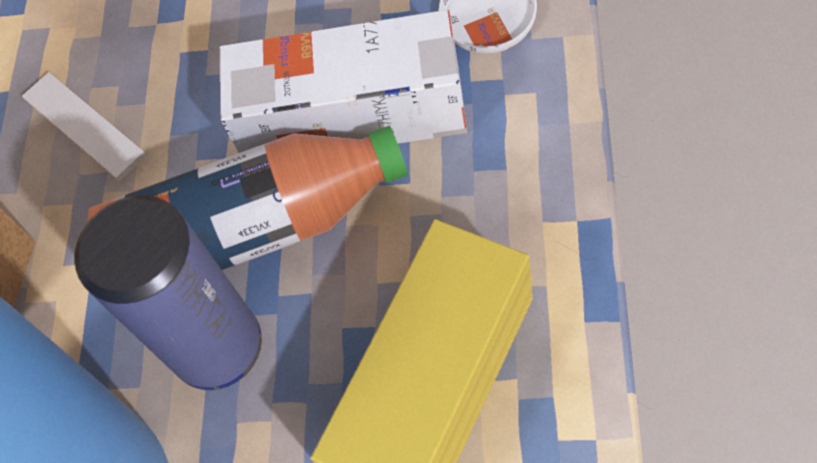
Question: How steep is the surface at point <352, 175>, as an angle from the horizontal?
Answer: ~49 degrees

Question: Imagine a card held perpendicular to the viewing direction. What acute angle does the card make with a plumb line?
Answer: ~63 degrees

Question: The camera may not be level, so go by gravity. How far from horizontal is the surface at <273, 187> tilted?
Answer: ~23 degrees

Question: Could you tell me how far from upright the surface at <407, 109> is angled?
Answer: ~0 degrees

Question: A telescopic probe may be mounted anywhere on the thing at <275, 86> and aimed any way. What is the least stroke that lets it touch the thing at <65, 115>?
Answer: ~6.3 cm

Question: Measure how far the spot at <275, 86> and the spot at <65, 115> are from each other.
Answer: ~15.9 cm

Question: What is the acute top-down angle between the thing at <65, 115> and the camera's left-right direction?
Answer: ~42 degrees

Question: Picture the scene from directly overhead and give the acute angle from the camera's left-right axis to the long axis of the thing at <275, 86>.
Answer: ~5 degrees

